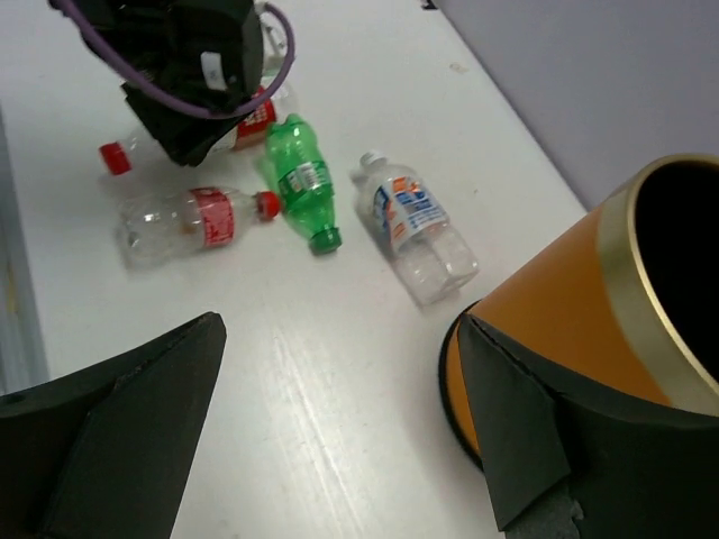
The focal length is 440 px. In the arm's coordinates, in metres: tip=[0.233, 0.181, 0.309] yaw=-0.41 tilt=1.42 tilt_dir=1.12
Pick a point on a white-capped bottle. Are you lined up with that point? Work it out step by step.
White-capped bottle: pixel (433, 261)
Spot straight below the gripper: (267, 453)
Offset right in the picture ≈ 0.155 m
Offset up in the picture ≈ 0.200 m
Picture right, in the arm's axes = (cos(yaw), sin(yaw)) = (cos(-0.41), sin(-0.41)) = (0.917, -0.399)
Picture up, in the arm's axes = (-sin(yaw), cos(yaw)) = (0.399, 0.917)
Move = offset right · picture right + offset up · picture up = 0.155 · (0.917, -0.399) + 0.200 · (0.399, 0.917) = (0.222, 0.122) m
New position = tip + move = (0.233, 0.181) + (0.222, 0.122) = (0.455, 0.303) m
Length of the move = √(0.222² + 0.122²) = 0.253 m
Lined up (within 0.02 m)? 0.253 ≥ 0.02, so no
